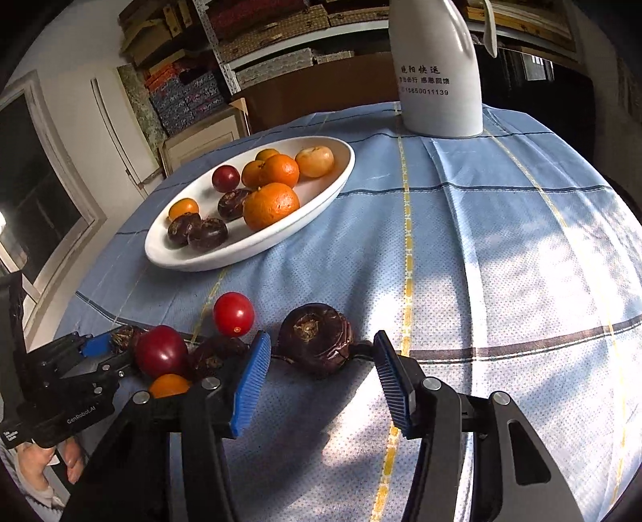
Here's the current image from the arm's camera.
Find the distance between the spot at pixel (343, 481) and the camera. [centimetres] -> 8.5
How distant is the spot at pixel (269, 387) from the spot at pixel (294, 153) in centimetres? -> 30.0
Compare the spot at pixel (269, 387) with the spot at pixel (270, 174): which one is closer to the camera? -> spot at pixel (269, 387)
Okay, the spot at pixel (498, 99) versus the spot at pixel (143, 197): which one's closer to the camera? -> spot at pixel (498, 99)
